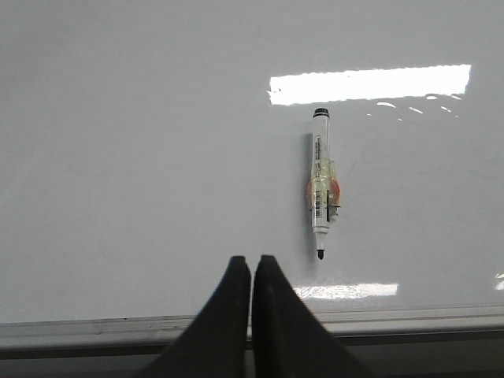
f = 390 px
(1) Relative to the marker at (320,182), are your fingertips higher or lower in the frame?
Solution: lower
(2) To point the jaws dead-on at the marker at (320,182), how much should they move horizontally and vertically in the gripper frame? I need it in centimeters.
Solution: 6.2 to the right and 5.3 down
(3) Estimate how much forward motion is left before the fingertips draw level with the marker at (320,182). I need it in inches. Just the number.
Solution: 8.4
